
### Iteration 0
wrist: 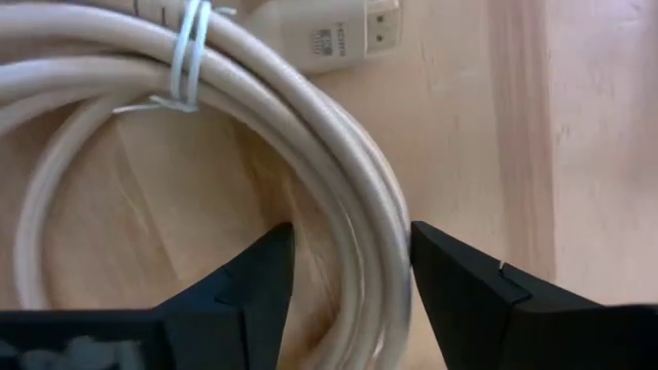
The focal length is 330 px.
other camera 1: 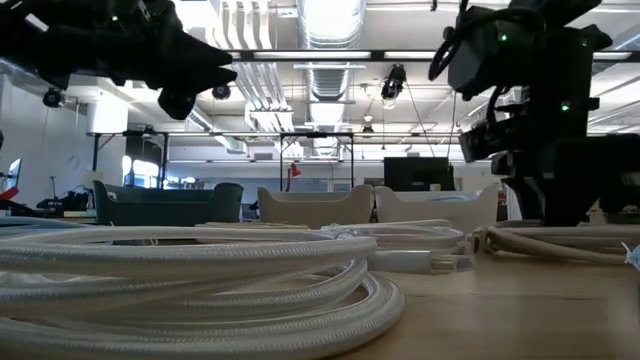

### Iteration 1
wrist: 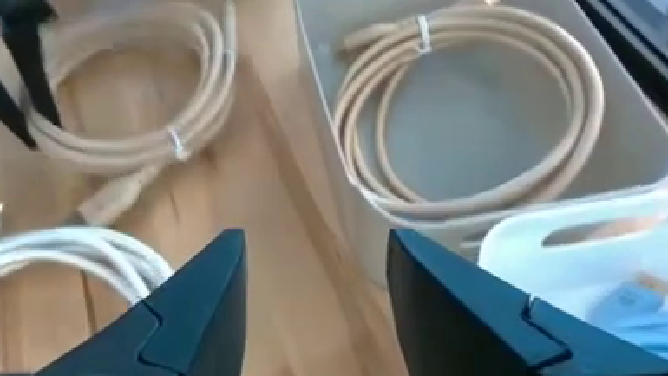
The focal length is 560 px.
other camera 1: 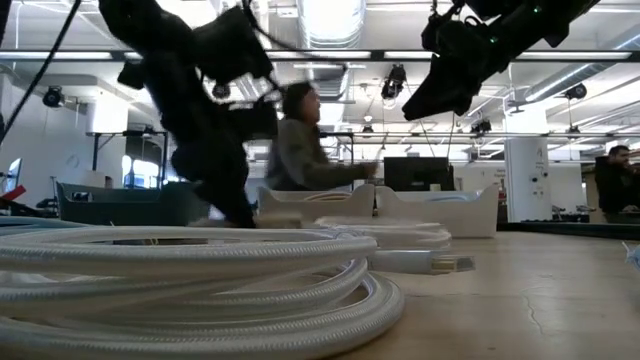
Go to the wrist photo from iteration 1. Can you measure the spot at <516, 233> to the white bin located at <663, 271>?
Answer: distance from the spot at <516, 233> to the white bin located at <663, 271> is roughly 9.6 centimetres
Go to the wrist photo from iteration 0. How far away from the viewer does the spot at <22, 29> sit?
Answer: The estimated depth of the spot at <22, 29> from the camera is 7.5 centimetres.
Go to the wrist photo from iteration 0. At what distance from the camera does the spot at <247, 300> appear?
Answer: Relative to the camera, the spot at <247, 300> sits at a depth of 6.1 centimetres.
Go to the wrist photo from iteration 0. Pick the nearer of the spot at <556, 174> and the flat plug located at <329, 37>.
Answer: Between the spot at <556, 174> and the flat plug located at <329, 37>, the one more in the foreground is the flat plug located at <329, 37>.
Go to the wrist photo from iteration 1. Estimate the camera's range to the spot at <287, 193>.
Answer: From the look of it, the spot at <287, 193> is 32.6 centimetres from the camera.
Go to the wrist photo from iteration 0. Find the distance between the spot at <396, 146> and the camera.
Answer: The depth of the spot at <396, 146> is 10.6 centimetres.
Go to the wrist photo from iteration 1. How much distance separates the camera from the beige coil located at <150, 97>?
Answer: Measured from the camera, the beige coil located at <150, 97> is 35.9 centimetres away.
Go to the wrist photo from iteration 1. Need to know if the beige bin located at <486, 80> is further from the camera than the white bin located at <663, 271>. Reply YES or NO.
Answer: YES.
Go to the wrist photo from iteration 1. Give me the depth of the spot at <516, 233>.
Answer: The estimated depth of the spot at <516, 233> from the camera is 23.7 centimetres.
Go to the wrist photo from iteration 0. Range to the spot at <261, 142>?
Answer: Along the camera's viewing axis, the spot at <261, 142> is 10.1 centimetres out.
